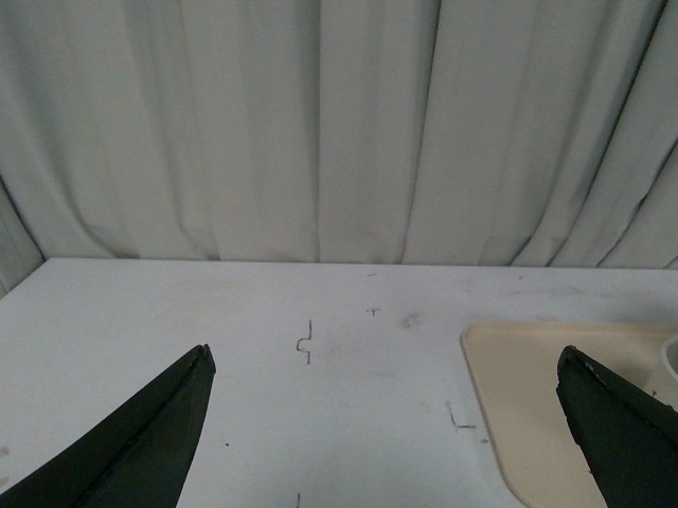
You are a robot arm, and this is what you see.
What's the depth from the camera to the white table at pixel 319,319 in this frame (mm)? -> 508
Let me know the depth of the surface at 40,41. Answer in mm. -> 440
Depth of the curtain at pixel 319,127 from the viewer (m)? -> 0.479
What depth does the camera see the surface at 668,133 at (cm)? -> 47.8
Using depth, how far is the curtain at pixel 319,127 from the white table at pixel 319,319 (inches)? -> 8.8
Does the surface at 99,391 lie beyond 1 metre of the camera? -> No
